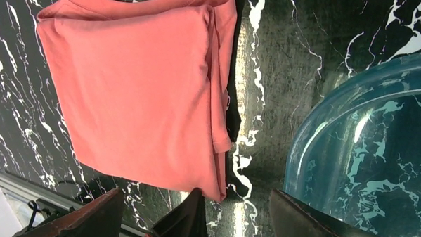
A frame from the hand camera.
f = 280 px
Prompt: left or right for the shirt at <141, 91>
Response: left

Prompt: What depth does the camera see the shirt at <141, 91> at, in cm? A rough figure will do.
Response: 31

